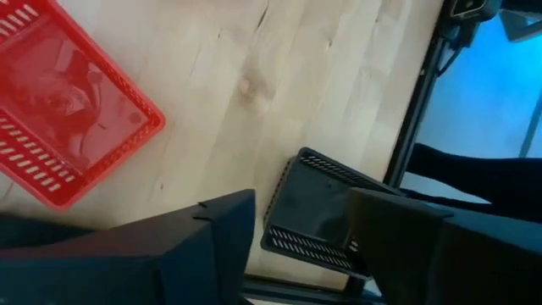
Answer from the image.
How far must the fingertips go to be at the black basket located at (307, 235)? Use a full sentence.
The Euclidean distance from the gripper fingertips to the black basket is 11.2 inches.
